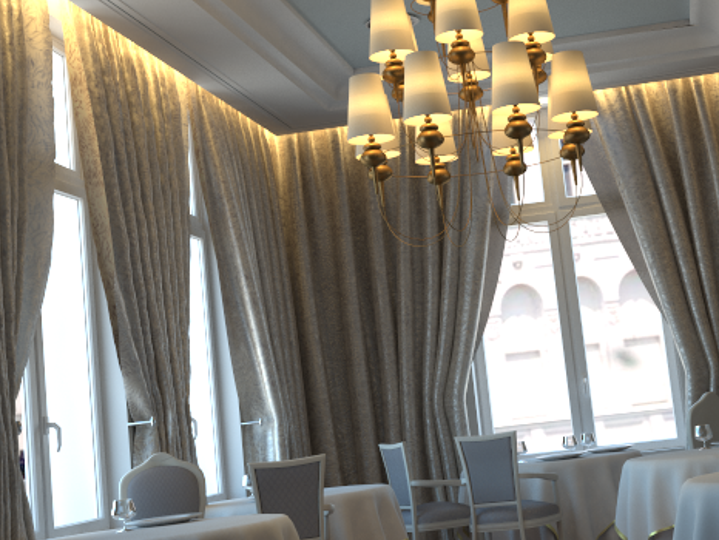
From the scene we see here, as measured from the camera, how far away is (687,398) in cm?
1179

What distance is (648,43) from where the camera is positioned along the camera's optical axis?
37.7ft

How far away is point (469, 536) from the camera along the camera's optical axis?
36.0ft

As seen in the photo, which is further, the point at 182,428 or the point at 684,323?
the point at 684,323

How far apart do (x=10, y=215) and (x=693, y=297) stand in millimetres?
6503

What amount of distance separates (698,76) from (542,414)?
779 centimetres

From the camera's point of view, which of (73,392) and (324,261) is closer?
(73,392)

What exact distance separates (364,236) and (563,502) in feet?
11.6

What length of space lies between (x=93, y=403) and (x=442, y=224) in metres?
4.49

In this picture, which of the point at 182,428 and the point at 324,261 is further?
the point at 324,261

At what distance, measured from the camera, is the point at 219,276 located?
37.0ft

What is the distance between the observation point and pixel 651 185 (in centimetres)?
1213

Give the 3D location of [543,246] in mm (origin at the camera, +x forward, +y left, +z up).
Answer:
(19227, -2608, 337)

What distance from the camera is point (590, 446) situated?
41.0ft

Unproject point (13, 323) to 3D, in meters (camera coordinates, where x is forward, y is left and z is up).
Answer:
(7.44, 1.83, -0.28)

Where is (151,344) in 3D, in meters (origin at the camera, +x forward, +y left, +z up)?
(9.39, 1.39, -0.50)

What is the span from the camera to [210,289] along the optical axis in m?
11.8

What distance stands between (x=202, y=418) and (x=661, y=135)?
4.82m

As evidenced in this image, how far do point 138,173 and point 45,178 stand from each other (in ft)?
4.81

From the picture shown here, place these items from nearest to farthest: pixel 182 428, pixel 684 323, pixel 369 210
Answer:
pixel 182 428, pixel 684 323, pixel 369 210

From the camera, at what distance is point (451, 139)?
8.14m

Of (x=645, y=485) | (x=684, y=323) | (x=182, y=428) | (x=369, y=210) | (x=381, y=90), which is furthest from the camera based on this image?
(x=369, y=210)

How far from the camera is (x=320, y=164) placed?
1310 cm
